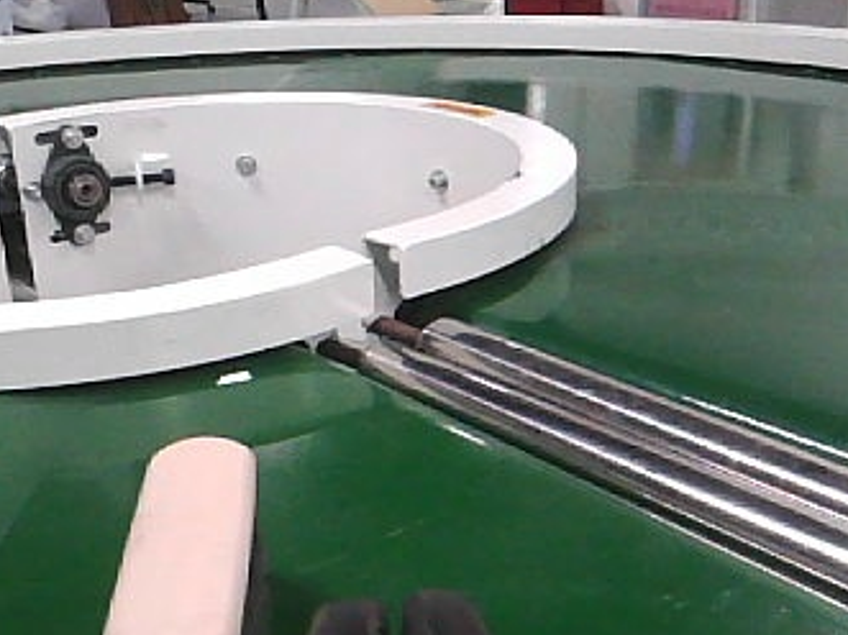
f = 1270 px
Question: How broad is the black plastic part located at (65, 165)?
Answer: 62 mm

